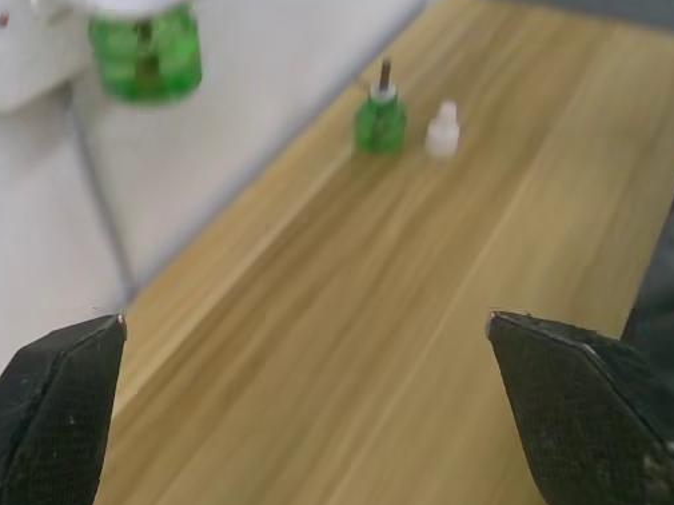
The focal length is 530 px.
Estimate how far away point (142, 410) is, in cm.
34.2
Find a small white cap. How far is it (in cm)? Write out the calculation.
Location: (442, 126)
Opposite edges: (442, 103), (442, 158)
Size in the image = 158 - 103 = 55 px
Physical size ~ 4.4 cm
Distance from the camera = focal length * physical size / size in the image = 530 * 4.4 / 55 = 42.4 cm
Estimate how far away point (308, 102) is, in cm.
47.9
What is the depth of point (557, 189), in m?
0.416
